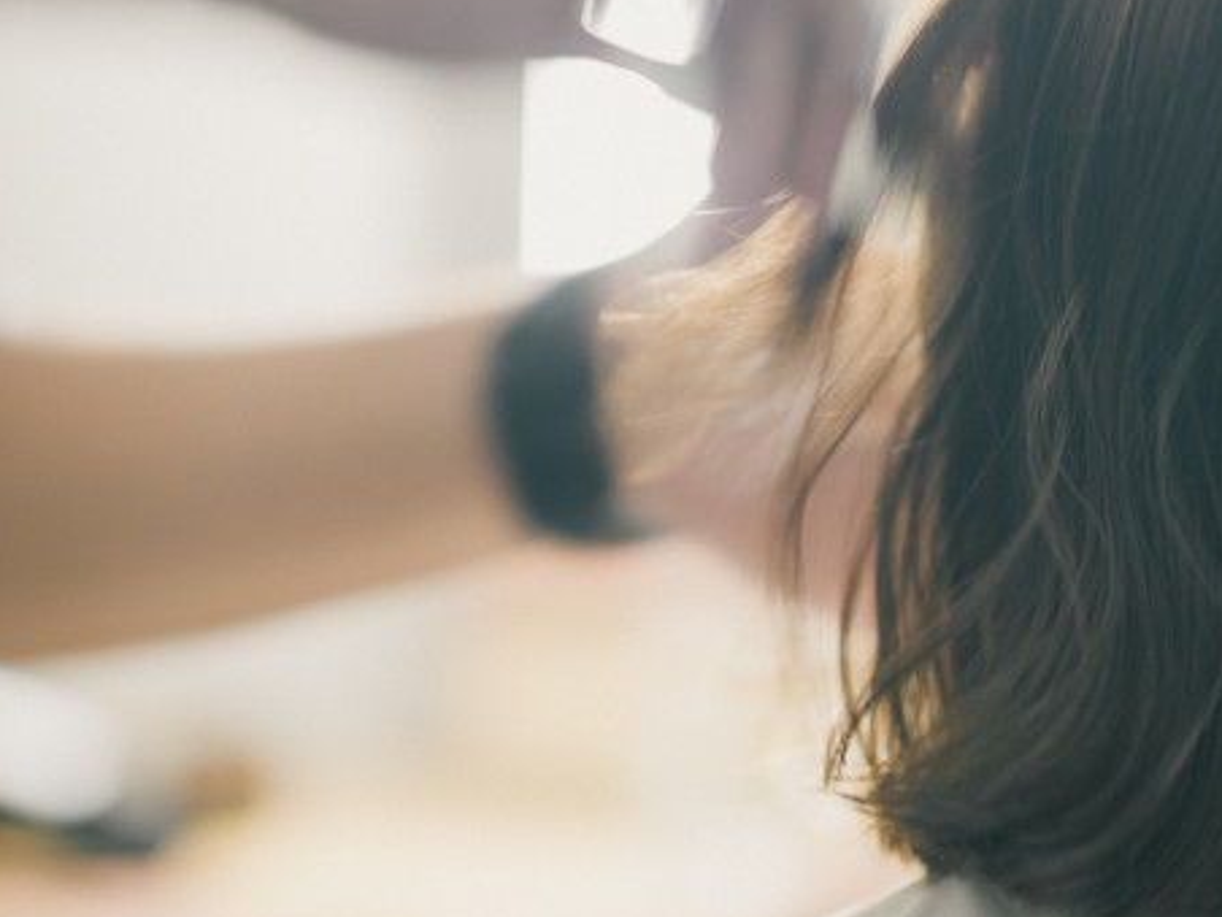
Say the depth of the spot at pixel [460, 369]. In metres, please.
Estimated at 0.711 metres.
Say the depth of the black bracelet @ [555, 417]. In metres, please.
Estimated at 0.697 metres.
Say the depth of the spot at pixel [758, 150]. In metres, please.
Estimated at 0.605 metres.
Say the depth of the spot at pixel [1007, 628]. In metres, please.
Estimated at 0.540 metres.
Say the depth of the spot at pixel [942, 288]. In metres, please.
Estimated at 0.555 metres.
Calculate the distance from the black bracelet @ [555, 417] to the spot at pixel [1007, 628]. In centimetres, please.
approx 18.6 centimetres
